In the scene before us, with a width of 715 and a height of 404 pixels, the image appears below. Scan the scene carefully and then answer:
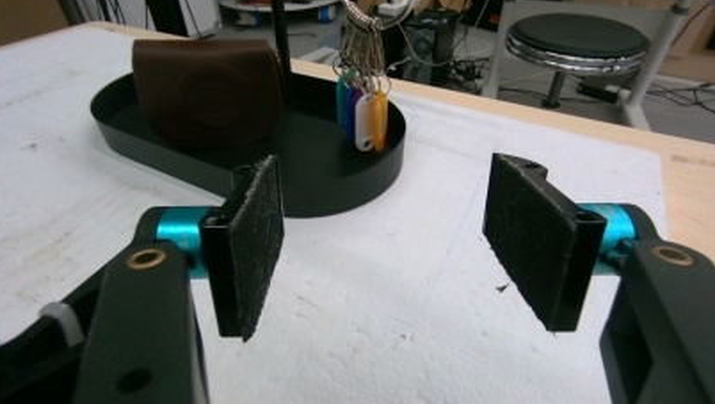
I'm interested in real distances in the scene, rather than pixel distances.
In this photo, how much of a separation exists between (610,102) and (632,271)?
208.2 centimetres

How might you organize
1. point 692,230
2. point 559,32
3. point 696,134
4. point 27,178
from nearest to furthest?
point 692,230
point 27,178
point 559,32
point 696,134

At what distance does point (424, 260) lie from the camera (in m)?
0.237

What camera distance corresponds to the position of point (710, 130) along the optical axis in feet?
5.122

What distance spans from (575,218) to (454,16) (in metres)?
1.857

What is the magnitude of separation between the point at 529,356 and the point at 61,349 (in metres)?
0.191

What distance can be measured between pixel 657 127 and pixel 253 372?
6.351ft

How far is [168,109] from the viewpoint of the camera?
0.978 ft

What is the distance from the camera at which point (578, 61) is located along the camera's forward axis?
86.3 centimetres

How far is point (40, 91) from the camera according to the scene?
0.426 m

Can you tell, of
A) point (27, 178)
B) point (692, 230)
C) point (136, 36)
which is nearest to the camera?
point (692, 230)

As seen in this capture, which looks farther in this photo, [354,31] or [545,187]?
[354,31]

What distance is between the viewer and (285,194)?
0.833 feet

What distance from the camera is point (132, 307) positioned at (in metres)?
0.060

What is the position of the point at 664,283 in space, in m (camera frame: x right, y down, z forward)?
(0.050, 0.013, 0.063)

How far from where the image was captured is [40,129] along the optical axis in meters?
0.364

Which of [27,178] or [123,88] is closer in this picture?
[27,178]

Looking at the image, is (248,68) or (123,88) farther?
(123,88)

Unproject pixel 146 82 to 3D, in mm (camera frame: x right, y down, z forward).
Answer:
(-156, -88, 284)

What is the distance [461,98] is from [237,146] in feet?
0.818

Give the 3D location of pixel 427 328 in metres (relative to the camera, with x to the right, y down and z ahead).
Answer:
(0.037, 0.066, 0.202)

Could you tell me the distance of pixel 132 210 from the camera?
0.273 m

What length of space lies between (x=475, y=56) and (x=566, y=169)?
6.954 feet
